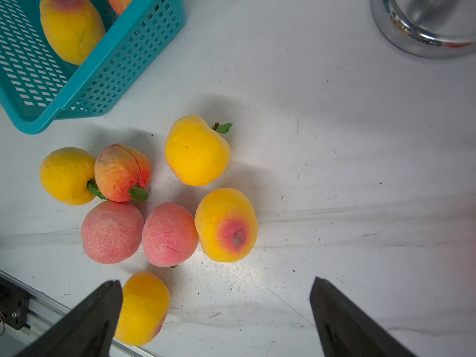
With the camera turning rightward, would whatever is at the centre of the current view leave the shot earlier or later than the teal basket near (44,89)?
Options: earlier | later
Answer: later
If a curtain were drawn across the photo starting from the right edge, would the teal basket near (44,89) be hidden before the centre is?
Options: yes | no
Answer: no
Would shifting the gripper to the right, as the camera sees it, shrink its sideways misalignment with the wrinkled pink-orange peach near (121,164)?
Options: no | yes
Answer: no
